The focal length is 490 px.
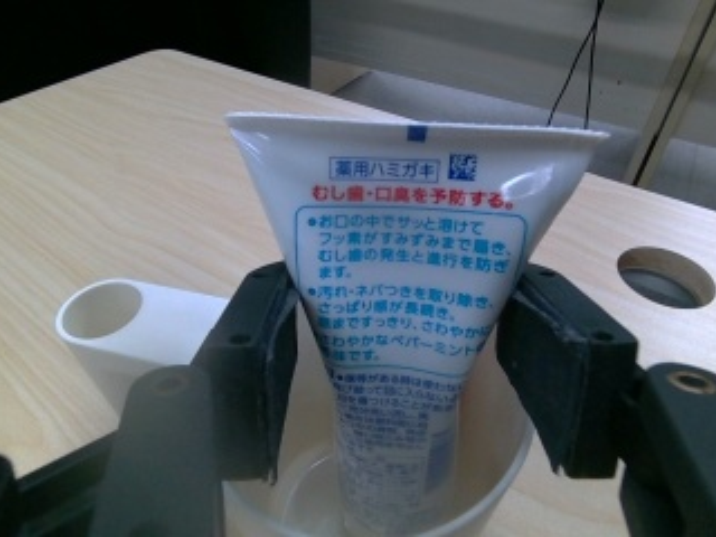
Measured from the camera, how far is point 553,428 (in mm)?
78

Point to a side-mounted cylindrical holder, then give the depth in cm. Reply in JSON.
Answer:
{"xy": [108, 321], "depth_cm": 12.8}

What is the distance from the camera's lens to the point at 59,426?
20.7 cm

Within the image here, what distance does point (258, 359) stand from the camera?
2.77 inches

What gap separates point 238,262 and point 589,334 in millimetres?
236

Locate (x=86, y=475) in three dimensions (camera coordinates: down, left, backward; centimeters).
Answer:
(2.6, 3.5, -6.2)

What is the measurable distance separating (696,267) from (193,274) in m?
0.289

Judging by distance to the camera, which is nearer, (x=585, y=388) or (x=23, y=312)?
(x=585, y=388)

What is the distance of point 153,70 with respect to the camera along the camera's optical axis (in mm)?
508

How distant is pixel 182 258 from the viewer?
28.6 cm

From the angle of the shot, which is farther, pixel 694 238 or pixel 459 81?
pixel 459 81

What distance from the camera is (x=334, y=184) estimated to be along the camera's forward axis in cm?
7.7

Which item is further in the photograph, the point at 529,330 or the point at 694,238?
the point at 694,238

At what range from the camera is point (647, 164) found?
1.309m

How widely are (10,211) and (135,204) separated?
84mm

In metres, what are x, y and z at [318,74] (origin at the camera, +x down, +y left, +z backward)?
(-0.665, 0.134, -1.667)

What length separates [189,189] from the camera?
0.341 m

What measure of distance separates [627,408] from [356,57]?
5.486 ft
